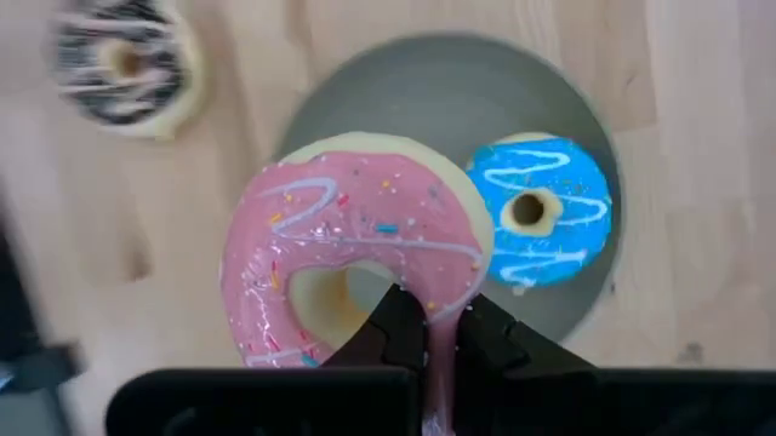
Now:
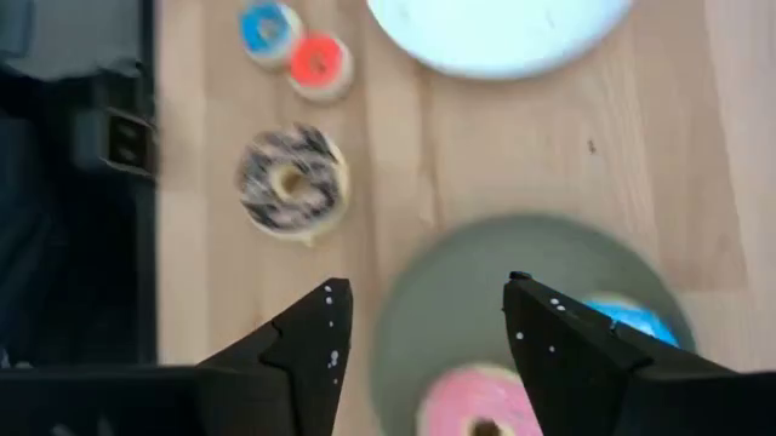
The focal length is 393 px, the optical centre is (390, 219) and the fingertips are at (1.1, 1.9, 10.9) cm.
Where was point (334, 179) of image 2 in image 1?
[173, 47]
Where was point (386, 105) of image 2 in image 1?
out of view
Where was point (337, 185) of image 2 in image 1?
[181, 55]
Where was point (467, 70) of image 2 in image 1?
out of view
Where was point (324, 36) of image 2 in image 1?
out of view
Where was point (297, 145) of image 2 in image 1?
[115, 8]
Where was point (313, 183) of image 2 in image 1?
[149, 57]
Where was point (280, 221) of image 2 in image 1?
[123, 112]
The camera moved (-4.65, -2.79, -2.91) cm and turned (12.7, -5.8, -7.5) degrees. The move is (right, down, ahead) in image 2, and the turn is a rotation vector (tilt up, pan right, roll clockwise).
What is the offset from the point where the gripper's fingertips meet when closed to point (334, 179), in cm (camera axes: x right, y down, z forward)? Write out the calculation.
In image 1: (173, 47)
Lens distortion: small
Corrected for the turn = (173, 47) rotated by (-12.7, 5.8, 7.5) degrees = (251, 127)
Parallax in x = 251 - 334 = -83 px
Pixels from centre = 251 - 390 = -139 px
Depth = (focal length * move right - pixels from centre * move ahead) / parallax = (393 * (-4.65) - (-139) * (-2.91)) / (-83) = (-1827.45 - 404.49) / (-83) = -2231.94 / (-83) = 26.9 cm
Right of the camera = (x - centre x) * depth / focal length = (334 - 390) * 26.9 / 393 = -3.8 cm
Down from the camera = (y - centre y) * depth / focal length = (179 - 219) * 26.9 / 393 = -2.7 cm
Offset = (right, down, depth) - fingertips = (-3.8, -2.7, 26.9) - (1.1, 1.9, 10.9) = (-4.9, -4.6, 16.0) cm
Would closing now pinch that exact spot? no
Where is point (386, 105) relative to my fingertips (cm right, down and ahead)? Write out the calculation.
In image 1: out of view, so can't triangulate
Depth ~ 29.3 cm
Right of the camera = (x - centre x) * depth / focal length = (386 - 390) * 29.3 / 393 = -0.3 cm
Down from the camera = (y - centre y) * depth / focal length = (105 - 219) * 29.3 / 393 = -8.5 cm
Offset = (right, down, depth) - fingertips = (-0.3, -8.5, 29.3) - (1.1, 1.9, 10.9) = (-1.4, -10.4, 18.4) cm
Would closing now pinch that exact spot? no
